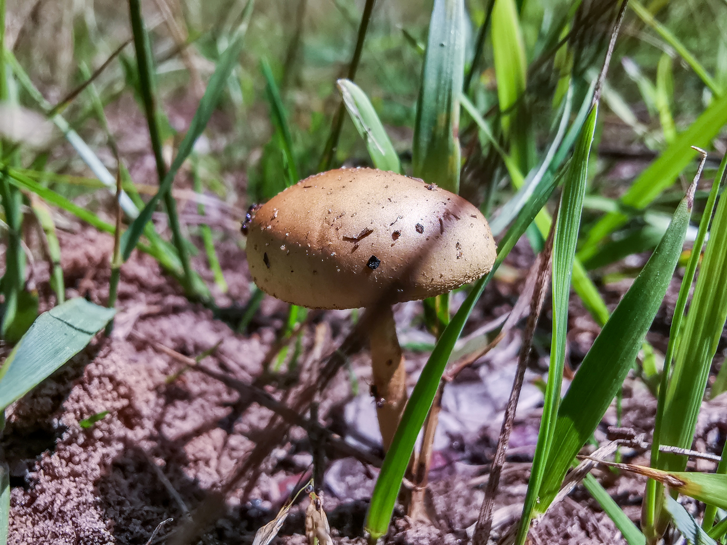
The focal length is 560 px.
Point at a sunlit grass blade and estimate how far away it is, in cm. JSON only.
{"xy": [674, 338], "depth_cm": 8.3}
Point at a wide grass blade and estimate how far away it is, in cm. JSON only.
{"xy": [435, 377], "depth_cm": 8.1}
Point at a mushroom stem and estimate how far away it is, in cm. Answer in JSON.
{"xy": [387, 375], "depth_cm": 10.6}
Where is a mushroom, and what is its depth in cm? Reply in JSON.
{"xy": [369, 255], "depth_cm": 8.2}
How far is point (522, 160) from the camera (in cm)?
12.8
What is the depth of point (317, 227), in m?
0.08
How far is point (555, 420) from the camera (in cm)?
7.8
